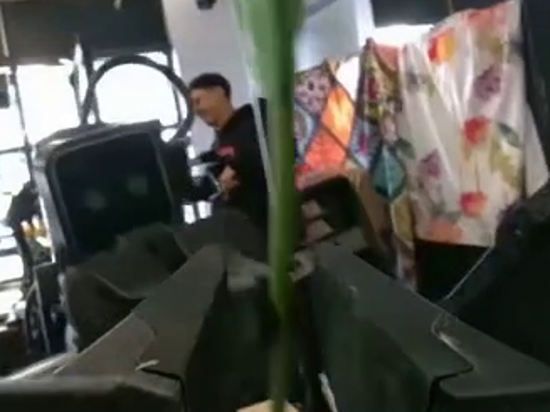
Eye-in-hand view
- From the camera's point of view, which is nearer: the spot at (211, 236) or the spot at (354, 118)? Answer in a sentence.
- Of the spot at (354, 118) and the spot at (211, 236), the one nearer the lens is the spot at (211, 236).
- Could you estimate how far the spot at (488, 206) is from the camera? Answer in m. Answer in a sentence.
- In this image, the depth of the spot at (488, 206) is roughly 2.69 m.
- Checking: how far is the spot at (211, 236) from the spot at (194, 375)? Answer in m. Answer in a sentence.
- Taking depth into account, the spot at (211, 236) and the spot at (194, 375) are 0.15 m apart.
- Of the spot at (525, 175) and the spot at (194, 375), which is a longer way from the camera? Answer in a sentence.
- Between the spot at (525, 175) and the spot at (194, 375), the more distant from the lens is the spot at (525, 175).
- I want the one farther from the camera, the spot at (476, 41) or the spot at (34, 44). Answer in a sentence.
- Of the pair the spot at (476, 41) and the spot at (34, 44), the one farther out is the spot at (34, 44).
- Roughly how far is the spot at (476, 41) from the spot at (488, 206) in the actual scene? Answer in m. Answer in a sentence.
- As the crow flies, the spot at (476, 41) to the spot at (488, 206) is 0.77 m.
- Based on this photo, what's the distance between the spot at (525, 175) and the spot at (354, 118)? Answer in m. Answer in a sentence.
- Measured point to point, the spot at (525, 175) and the spot at (354, 118) are 1.12 m apart.
